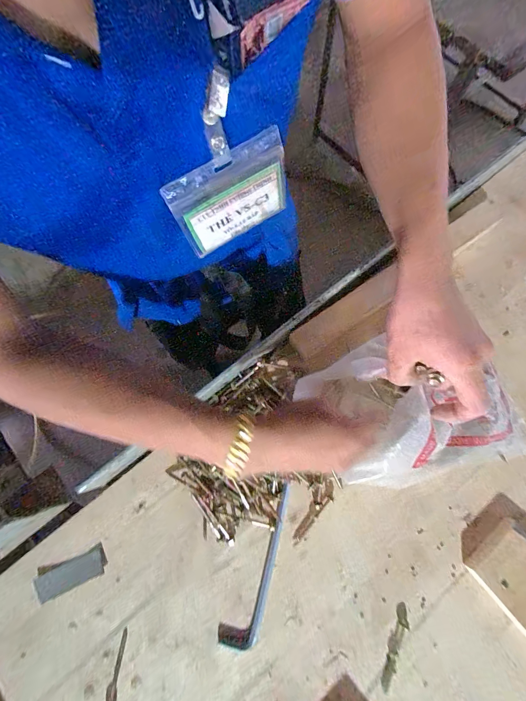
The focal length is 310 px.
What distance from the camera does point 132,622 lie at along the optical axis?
342 mm

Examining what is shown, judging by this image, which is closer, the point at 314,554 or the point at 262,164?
the point at 262,164

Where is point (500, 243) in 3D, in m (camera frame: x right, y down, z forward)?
(0.355, -0.159, 0.459)

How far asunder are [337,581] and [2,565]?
376 mm

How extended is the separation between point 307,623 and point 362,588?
0.236ft

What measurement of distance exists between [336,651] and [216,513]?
0.626ft

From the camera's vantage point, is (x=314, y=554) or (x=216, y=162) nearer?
(x=216, y=162)

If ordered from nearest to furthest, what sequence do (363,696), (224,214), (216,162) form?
(216,162)
(224,214)
(363,696)

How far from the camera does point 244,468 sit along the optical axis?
0.803 feet

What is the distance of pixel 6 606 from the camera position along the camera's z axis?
338 mm

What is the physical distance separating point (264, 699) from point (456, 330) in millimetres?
413

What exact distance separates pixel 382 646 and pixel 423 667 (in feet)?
0.148

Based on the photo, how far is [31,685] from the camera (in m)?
0.327

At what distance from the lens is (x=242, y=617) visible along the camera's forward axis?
336mm

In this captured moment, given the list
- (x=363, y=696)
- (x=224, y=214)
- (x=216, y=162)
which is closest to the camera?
(x=216, y=162)

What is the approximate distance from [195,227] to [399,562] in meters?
0.416

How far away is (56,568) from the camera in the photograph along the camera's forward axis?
35.6 centimetres

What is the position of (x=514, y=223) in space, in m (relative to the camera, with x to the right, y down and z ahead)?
(0.386, -0.195, 0.472)

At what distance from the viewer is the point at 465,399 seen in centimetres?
23.6

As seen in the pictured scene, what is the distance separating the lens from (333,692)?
319mm

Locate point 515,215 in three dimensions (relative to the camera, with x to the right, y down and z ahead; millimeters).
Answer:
(390, -209, 475)

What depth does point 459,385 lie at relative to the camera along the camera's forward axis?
0.234m

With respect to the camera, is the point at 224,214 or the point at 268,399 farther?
the point at 268,399
